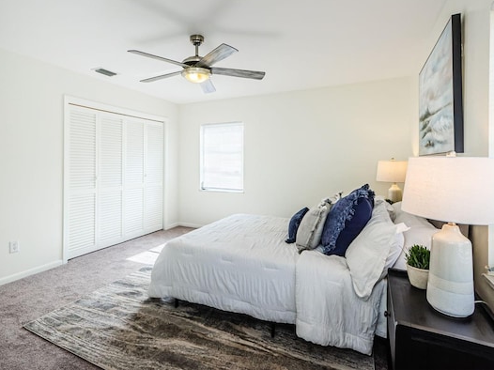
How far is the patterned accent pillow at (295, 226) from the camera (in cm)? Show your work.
Opposite edges: (304, 206), (288, 243)
Real size ≈ 38.1 cm
Size in pixels = √((304 - 288)² + (243 - 206)²) = 40 px
Focal length ≈ 260 px
Distance = focal length × real size / size in pixels = 260 × 38.1 / 40 = 247.7 cm
